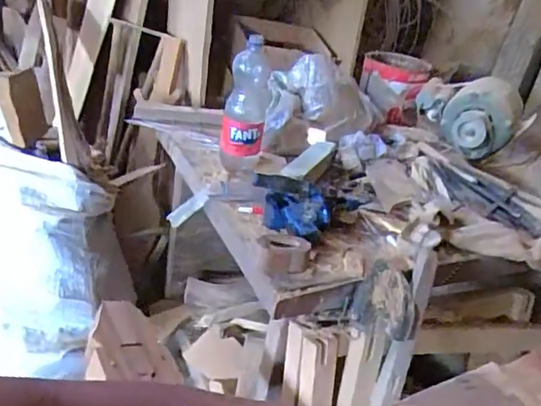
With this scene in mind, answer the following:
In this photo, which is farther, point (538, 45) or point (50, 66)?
point (538, 45)

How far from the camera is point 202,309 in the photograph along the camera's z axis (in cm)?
136.5

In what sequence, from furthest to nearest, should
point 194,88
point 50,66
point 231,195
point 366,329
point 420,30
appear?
point 420,30, point 194,88, point 50,66, point 231,195, point 366,329

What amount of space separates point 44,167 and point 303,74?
24.21 inches

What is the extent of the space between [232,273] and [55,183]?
0.520 m

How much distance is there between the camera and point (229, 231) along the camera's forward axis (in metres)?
0.930

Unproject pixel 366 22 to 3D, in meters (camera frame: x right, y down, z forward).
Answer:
(0.315, -0.591, 1.767)

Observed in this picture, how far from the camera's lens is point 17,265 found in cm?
112.0

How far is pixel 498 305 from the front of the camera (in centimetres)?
101.6

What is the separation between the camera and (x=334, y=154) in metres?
1.136

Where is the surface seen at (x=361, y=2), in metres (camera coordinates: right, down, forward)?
(0.268, -0.592, 1.590)

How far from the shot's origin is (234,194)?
39.71 inches

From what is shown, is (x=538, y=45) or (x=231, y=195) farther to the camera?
(x=538, y=45)

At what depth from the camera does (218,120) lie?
1.228m

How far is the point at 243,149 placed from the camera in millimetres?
1067

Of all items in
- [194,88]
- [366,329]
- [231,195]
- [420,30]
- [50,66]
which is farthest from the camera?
[420,30]

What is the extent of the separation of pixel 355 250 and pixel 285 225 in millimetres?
120

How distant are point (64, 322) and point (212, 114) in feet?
1.794

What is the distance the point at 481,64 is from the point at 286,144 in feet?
4.536

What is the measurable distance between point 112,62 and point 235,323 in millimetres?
833

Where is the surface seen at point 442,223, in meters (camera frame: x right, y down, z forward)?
(0.294, 0.035, 0.939)

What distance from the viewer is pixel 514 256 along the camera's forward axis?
94.9 cm
